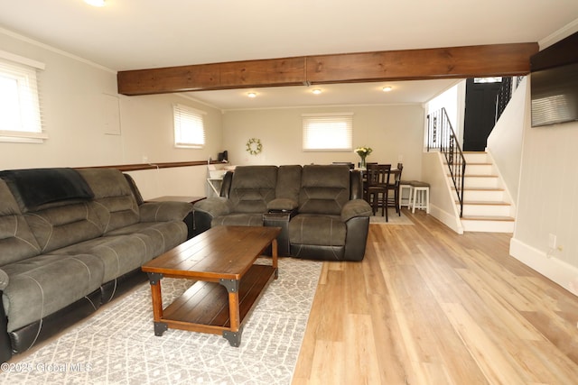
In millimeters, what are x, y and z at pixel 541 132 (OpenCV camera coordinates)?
(2456, -589, 2805)

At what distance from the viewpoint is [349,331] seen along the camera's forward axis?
1.80m

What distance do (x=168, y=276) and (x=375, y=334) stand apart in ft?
4.22

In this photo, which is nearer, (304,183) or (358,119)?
(304,183)

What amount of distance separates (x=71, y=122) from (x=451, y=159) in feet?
17.6

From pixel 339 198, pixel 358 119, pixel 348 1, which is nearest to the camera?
pixel 348 1

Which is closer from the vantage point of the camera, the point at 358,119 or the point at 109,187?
the point at 109,187

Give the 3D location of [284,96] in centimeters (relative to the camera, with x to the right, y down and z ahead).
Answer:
(-7, -178, 531)

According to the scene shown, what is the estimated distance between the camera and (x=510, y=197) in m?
4.39

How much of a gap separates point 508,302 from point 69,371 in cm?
284

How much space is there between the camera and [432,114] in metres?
5.77

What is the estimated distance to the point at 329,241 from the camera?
2.96 meters

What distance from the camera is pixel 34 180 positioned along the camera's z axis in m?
2.27

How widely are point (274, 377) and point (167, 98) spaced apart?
14.5 feet

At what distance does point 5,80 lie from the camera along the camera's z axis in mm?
2500

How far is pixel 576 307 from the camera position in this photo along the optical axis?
209 centimetres

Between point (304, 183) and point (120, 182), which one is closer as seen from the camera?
point (120, 182)

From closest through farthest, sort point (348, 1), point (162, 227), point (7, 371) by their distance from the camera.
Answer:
point (7, 371)
point (348, 1)
point (162, 227)

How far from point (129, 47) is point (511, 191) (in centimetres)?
545

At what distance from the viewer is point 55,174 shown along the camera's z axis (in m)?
2.43

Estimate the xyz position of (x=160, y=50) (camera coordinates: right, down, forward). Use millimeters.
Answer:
(-1346, -1483, 3016)

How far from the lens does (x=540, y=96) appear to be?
2.65 m

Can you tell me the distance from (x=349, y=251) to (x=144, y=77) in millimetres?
3219
